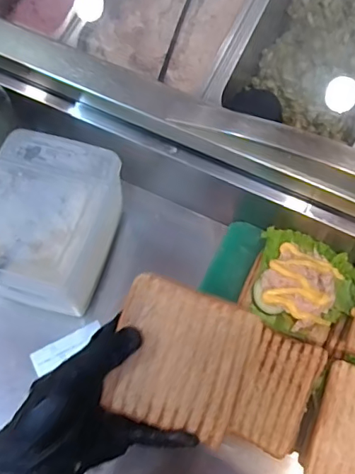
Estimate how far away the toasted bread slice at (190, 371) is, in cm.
36.7
